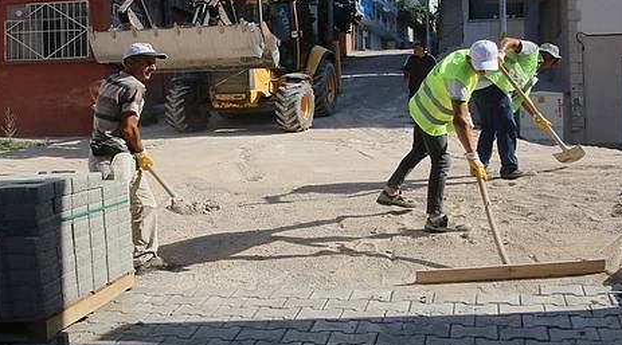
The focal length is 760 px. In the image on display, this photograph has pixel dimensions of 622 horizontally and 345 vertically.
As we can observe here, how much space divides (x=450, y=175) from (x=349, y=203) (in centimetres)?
177

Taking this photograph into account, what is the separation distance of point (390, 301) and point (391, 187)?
87.7 inches

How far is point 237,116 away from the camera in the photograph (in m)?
16.5

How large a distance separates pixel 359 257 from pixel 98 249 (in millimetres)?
2124

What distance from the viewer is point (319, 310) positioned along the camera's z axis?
15.7 ft

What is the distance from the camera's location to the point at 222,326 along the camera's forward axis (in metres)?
4.56

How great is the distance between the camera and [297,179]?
9.24 m

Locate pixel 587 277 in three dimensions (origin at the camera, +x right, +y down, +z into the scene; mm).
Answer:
(1875, 709, 5199)

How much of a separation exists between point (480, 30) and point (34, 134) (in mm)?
12347

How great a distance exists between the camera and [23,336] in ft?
13.4

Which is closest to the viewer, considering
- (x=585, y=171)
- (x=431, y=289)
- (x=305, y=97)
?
(x=431, y=289)

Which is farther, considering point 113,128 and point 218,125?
point 218,125

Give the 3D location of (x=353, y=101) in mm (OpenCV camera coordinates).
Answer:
(1085, -1800, 19122)

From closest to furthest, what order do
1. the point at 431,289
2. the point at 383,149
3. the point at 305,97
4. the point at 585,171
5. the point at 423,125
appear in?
the point at 431,289
the point at 423,125
the point at 585,171
the point at 383,149
the point at 305,97

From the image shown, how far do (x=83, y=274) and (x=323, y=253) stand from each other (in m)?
2.15

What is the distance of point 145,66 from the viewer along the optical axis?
5729 mm

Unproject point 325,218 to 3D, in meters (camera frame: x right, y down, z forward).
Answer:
(0.14, 0.42, 7.05)

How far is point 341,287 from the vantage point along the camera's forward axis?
5.38 m

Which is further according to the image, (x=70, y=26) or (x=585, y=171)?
(x=70, y=26)

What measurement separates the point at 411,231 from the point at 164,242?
2159mm

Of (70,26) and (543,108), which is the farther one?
(70,26)

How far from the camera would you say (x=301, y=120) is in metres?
13.7

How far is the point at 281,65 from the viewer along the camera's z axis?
1510 cm
